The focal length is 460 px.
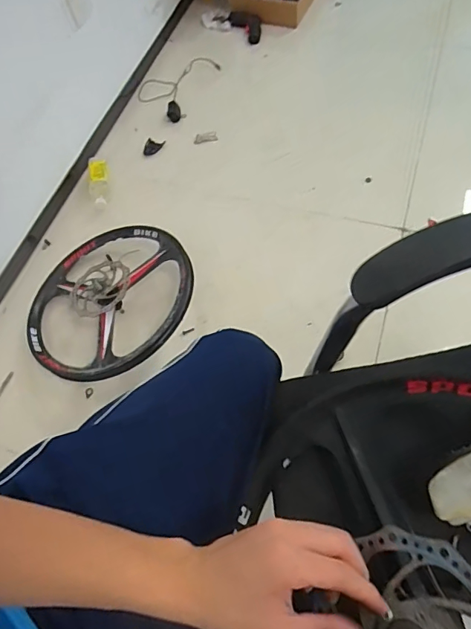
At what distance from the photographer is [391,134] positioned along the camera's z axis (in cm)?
132.2

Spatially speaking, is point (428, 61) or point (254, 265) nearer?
point (254, 265)

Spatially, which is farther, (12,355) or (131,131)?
(131,131)

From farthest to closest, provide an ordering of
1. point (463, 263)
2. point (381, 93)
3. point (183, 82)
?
1. point (183, 82)
2. point (381, 93)
3. point (463, 263)

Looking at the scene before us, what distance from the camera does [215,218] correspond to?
1292 millimetres

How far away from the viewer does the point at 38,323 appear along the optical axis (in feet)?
3.586

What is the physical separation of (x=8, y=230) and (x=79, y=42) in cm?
58.8

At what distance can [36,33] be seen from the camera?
4.024ft

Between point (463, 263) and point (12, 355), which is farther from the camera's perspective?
point (12, 355)

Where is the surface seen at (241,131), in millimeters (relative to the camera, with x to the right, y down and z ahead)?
(20, -567, 1433)

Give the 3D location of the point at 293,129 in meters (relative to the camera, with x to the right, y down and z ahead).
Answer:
(0.176, -0.563, 1.412)

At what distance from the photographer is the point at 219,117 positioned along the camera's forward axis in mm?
1478

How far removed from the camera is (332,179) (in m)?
1.301

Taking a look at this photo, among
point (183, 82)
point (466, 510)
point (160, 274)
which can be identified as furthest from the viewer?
point (183, 82)

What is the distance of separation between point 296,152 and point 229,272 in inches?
18.34

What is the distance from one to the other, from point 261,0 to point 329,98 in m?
0.454

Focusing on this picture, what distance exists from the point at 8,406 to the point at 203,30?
4.901 ft

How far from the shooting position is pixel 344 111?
1.410 meters

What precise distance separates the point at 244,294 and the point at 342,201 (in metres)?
0.395

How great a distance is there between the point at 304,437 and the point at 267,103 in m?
1.287

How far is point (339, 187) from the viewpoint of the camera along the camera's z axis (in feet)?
4.227

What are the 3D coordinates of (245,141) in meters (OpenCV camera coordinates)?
(0.031, -0.527, 1.411)

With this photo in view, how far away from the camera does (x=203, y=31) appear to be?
5.646 feet
